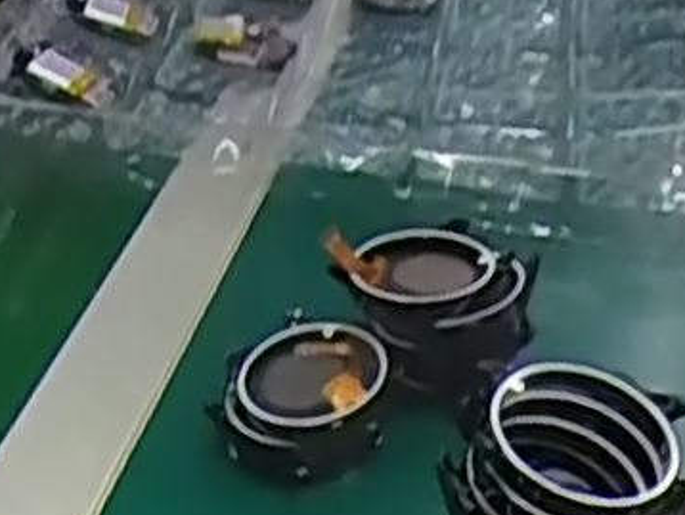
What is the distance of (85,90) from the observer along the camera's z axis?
52.5 centimetres

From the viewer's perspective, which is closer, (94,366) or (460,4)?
(94,366)

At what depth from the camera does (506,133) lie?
0.550 meters

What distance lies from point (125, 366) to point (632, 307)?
0.181 metres

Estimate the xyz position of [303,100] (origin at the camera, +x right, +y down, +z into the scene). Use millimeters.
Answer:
(-16, -64, 550)

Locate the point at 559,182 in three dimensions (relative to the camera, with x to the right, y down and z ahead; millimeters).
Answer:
(77, -26, 477)

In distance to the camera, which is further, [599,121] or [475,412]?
[599,121]

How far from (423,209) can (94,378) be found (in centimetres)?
12.6

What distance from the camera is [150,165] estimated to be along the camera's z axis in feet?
1.607

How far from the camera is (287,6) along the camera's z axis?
0.621m

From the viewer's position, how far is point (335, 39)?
607 mm

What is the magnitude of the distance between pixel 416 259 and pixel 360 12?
0.746 ft

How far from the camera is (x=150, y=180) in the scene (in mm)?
487

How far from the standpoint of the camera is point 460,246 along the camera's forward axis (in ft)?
1.397

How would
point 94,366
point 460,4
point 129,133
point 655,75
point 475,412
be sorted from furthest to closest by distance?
1. point 460,4
2. point 655,75
3. point 129,133
4. point 94,366
5. point 475,412

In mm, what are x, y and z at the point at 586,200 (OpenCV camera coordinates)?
(87, -21, 482)

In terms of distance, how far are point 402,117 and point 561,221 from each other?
10.1 centimetres

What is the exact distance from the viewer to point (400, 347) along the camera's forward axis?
408 mm

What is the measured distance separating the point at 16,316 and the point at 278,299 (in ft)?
0.472

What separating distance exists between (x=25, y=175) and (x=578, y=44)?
24.7 centimetres

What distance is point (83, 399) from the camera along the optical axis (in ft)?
1.489

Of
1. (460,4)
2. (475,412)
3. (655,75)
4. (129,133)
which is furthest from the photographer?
(460,4)

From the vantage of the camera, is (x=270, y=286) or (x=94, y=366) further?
(x=270, y=286)
